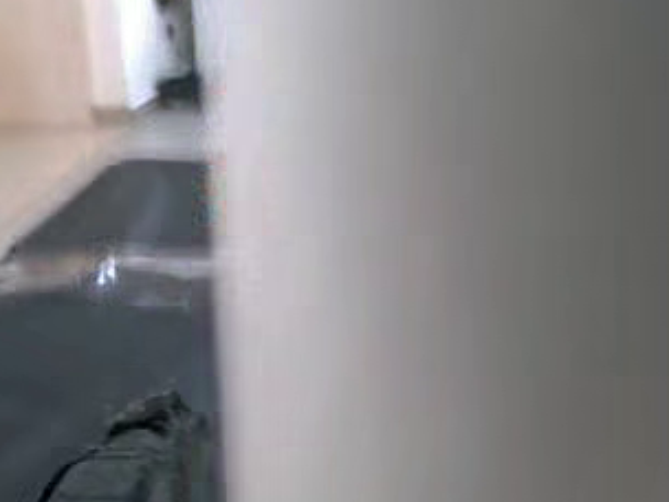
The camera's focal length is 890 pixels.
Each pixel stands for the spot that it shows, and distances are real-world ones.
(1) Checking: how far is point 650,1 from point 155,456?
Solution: 0.060 m
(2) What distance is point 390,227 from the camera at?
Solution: 0.049 m
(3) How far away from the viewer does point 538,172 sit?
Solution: 0.047 m
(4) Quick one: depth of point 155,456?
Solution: 0.083 m
